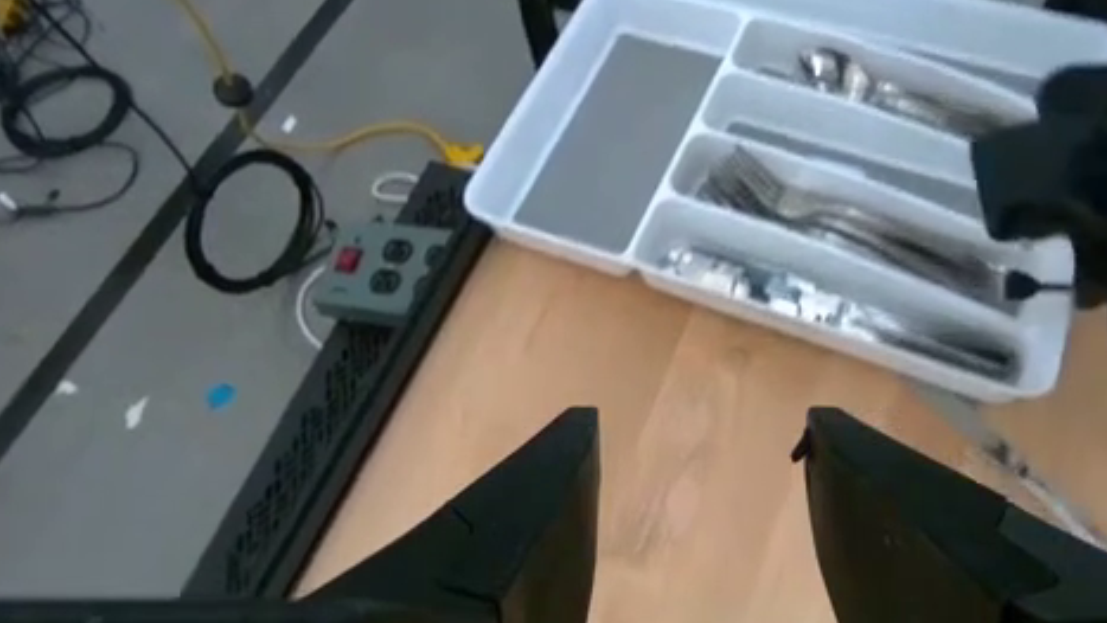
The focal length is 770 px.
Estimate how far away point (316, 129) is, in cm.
180.7
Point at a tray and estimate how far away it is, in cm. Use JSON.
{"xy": [664, 88], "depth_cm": 60.8}
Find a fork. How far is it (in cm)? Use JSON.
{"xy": [743, 185], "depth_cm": 52.4}
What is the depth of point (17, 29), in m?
2.047
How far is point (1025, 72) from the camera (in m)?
0.577
